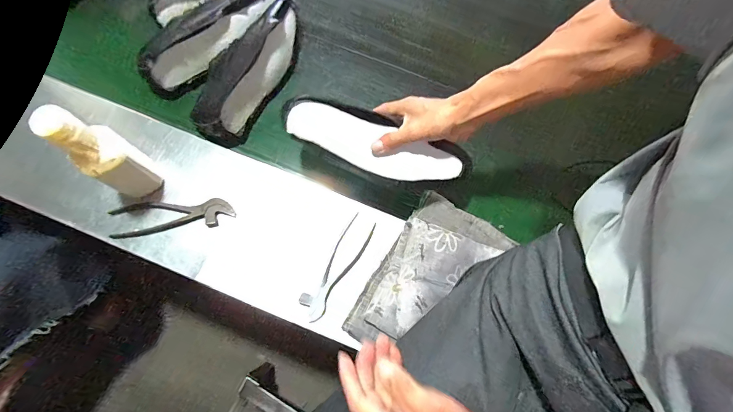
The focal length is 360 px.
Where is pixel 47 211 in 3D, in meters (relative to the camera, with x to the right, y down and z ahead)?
(-0.533, 0.009, 0.600)

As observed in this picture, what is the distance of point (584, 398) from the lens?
1.132ft

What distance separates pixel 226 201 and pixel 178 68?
11.27 inches

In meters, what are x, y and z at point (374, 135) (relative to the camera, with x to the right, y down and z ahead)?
(0.011, -0.103, 0.530)

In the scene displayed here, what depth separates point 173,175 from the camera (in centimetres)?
61.6

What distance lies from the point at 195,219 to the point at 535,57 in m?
0.544

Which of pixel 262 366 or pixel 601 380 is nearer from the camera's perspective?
pixel 601 380

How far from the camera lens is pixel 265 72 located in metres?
0.656

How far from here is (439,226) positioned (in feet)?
1.828

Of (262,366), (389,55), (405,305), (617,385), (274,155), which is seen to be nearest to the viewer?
(617,385)

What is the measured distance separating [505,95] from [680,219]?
25.6 centimetres

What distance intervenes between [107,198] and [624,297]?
71.8cm

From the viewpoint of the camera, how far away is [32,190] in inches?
23.57

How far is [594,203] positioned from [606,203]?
1.1 centimetres

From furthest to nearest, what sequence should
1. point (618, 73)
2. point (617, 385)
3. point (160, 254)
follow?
point (160, 254) → point (618, 73) → point (617, 385)

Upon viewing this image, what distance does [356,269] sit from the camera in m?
0.583

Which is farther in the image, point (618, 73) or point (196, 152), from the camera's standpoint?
point (196, 152)

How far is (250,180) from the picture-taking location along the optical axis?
61.8 cm

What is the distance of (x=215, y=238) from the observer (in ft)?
1.927

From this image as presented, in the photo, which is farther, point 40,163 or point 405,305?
point 40,163

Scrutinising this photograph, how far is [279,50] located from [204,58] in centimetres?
14.7

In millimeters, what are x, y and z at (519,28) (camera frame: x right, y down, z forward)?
(339, -394, 799)

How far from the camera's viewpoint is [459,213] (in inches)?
23.10
